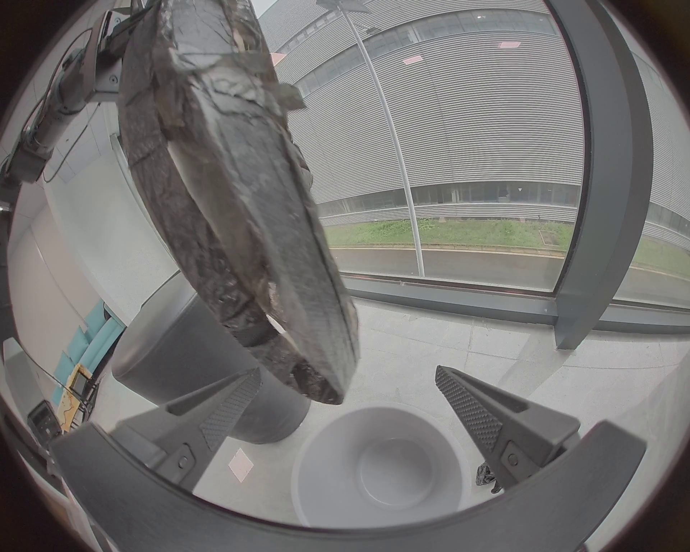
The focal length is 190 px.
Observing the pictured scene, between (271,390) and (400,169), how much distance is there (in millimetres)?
616

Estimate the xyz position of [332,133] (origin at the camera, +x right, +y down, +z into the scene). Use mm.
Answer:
(-33, -404, 449)

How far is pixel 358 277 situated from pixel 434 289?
1.046 ft

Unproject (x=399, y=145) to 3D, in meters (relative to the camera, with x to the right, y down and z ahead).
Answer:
(0.136, -0.325, 0.395)

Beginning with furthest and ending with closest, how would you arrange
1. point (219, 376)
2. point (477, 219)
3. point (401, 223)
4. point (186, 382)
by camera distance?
point (401, 223) > point (477, 219) > point (219, 376) > point (186, 382)

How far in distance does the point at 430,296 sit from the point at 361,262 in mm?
300

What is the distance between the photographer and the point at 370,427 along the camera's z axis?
0.865 ft

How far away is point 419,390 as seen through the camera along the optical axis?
41.8 centimetres

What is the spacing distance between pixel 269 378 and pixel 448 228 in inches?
23.20

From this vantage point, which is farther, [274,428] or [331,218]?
[331,218]

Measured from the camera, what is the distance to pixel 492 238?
0.421 m

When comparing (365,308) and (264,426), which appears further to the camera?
(365,308)

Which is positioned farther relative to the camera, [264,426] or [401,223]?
[401,223]

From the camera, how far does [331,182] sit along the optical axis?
0.568m

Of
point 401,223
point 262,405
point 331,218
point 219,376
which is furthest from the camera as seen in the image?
point 331,218

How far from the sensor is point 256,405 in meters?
0.320

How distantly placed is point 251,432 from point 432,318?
603 mm

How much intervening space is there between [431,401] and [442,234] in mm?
454

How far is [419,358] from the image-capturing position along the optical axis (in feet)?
1.594

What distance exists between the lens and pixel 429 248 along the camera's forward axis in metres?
0.553

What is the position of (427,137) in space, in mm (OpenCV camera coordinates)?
(192, -323, 349)

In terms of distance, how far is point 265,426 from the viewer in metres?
0.341

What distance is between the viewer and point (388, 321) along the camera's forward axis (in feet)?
2.059
